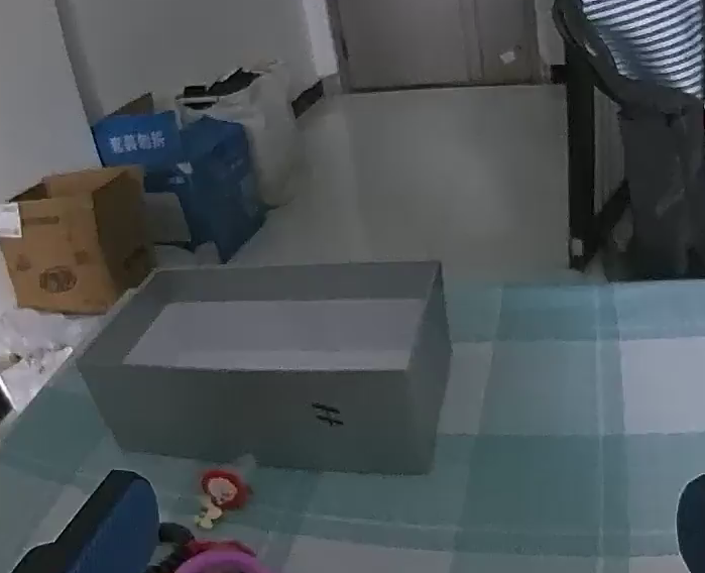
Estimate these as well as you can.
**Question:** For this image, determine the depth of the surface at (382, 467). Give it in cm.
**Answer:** 28.4cm

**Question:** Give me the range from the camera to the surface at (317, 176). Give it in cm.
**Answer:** 182.8cm

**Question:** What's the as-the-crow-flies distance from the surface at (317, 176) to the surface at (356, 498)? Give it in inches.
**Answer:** 63.5in

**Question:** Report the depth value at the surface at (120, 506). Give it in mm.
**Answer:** 91mm

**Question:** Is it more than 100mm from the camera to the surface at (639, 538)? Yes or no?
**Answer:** yes

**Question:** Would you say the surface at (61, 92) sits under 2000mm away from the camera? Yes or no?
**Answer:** yes

